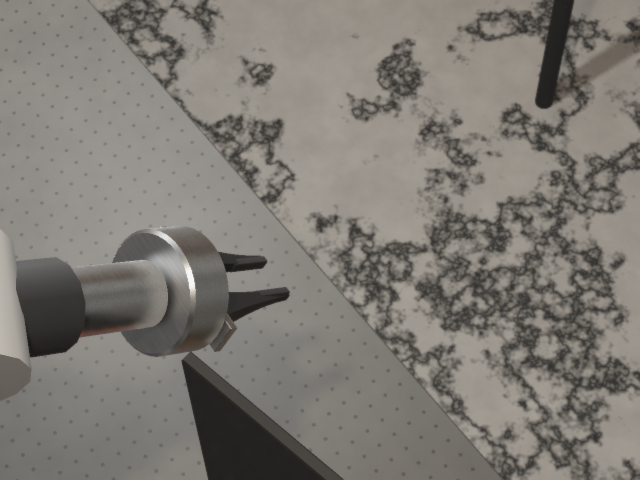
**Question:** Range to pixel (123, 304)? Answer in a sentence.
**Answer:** Pixel (123, 304) sits about 97.5 centimetres away.

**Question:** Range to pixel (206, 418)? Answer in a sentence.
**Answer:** Pixel (206, 418) sits about 101.1 centimetres away.

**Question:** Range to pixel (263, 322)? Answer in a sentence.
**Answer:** Pixel (263, 322) sits about 147.1 centimetres away.

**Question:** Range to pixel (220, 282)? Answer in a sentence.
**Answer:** Pixel (220, 282) sits about 101.0 centimetres away.

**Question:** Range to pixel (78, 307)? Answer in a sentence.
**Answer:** Pixel (78, 307) sits about 94.0 centimetres away.

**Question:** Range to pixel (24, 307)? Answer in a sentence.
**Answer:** Pixel (24, 307) sits about 91.1 centimetres away.

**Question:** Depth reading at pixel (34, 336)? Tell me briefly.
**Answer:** Close to 92.1 centimetres.

